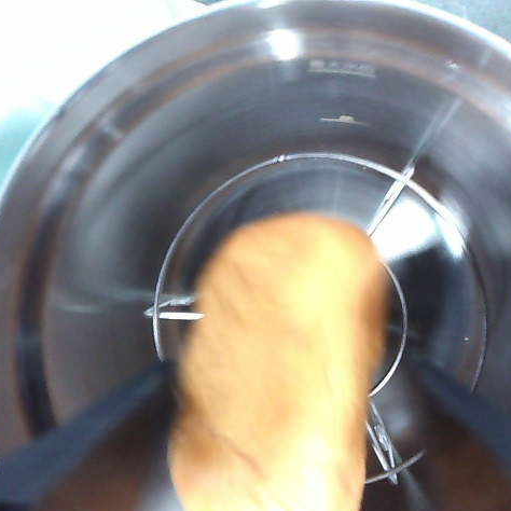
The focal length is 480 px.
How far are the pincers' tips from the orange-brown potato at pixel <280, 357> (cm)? 1.9
